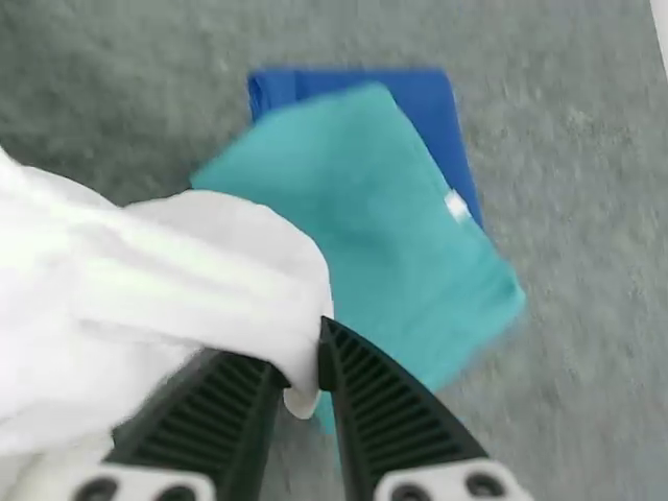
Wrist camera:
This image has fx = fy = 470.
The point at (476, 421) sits 31.5 cm from the camera.
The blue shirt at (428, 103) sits 31.5 cm from the camera.
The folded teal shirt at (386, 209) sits 27.1 cm from the camera.
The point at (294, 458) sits 27.4 cm from the camera.
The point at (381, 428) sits 9.2 cm from the camera.
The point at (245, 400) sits 9.9 cm from the camera.
